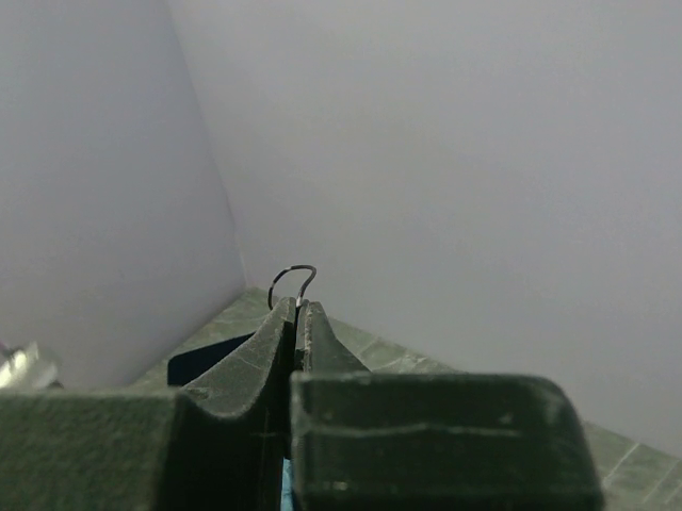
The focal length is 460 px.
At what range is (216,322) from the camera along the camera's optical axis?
0.99 metres

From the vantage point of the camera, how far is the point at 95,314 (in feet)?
2.63

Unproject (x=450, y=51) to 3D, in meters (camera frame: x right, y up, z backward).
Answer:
(0.131, 0.246, -0.560)

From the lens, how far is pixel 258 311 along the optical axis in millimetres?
1003

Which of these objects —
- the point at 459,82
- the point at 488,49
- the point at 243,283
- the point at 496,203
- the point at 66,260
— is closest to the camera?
the point at 488,49

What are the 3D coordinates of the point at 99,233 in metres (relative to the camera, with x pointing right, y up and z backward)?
(-0.417, 0.038, -0.775)

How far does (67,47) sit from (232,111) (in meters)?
0.28

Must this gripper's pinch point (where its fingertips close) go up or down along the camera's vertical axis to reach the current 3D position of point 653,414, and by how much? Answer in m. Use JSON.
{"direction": "down", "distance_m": 0.196}

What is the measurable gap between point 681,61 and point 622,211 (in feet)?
0.52

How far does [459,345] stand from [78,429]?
0.80m

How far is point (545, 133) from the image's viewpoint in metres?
0.54

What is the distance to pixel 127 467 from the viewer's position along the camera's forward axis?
29mm

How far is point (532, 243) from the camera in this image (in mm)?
618

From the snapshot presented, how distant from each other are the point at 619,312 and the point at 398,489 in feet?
2.18

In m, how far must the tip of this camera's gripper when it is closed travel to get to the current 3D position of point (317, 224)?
0.71

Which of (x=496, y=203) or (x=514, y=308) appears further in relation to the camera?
(x=514, y=308)

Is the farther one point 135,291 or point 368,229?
point 135,291

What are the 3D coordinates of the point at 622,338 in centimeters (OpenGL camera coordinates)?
(36.2, -10.6, -60.8)

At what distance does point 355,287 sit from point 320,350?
0.78 m

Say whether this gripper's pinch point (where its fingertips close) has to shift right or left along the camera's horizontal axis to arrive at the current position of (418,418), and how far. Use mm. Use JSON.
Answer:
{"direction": "right", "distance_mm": 18}

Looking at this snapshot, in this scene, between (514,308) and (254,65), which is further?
(254,65)

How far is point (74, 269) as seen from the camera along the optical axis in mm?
754

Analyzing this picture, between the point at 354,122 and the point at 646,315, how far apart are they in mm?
461

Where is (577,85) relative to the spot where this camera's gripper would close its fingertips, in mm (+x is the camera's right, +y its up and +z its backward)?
(263, 198, -350)

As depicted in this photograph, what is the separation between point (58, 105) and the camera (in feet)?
2.22

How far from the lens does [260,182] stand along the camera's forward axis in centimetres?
89.6

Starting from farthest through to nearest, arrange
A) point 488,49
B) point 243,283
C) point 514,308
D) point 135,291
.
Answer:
point 243,283
point 135,291
point 514,308
point 488,49
